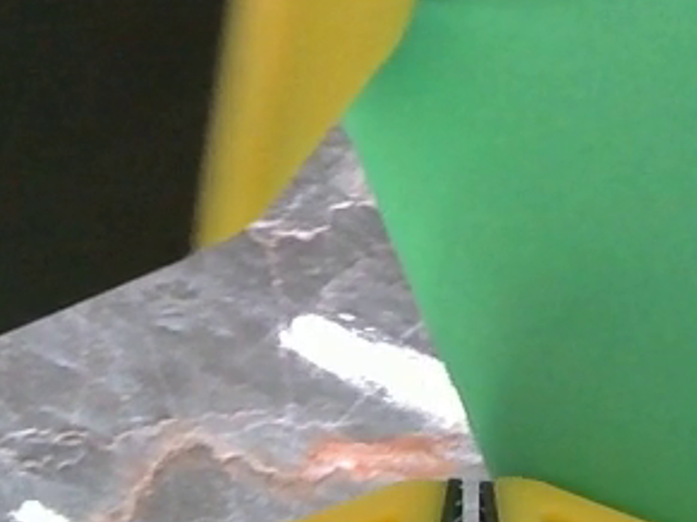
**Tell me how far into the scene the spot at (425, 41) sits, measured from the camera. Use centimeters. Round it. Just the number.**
10

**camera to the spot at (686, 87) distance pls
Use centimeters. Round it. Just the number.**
9

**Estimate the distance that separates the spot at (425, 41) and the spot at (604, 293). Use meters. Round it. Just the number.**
0.03

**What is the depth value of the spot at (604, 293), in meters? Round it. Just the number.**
0.09

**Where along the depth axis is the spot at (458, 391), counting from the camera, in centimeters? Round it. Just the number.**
11

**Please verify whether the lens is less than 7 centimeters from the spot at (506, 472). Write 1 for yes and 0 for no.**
0

